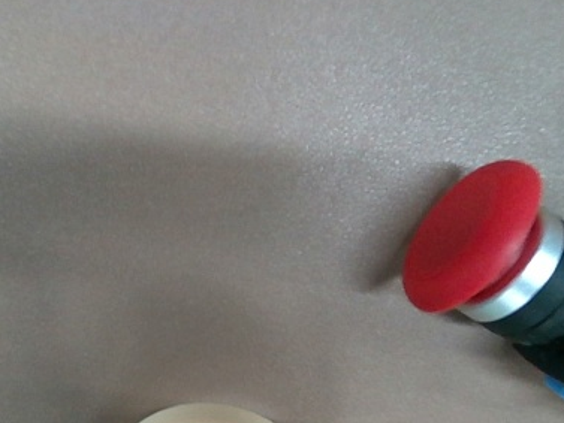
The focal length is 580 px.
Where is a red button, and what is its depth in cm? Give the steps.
Pixel: (469, 244)
Edge pixels: (412, 303), (539, 176)
Size in pixels = sqrt((539 - 412)**2 + (303 - 176)**2) = 180 px
Physical size ~ 3.6 cm
Distance = focal length * physical size / size in pixels = 580 * 3.6 / 180 = 11.6 cm
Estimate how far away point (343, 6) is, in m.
0.136
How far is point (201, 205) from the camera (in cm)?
14.5
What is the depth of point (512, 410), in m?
0.154
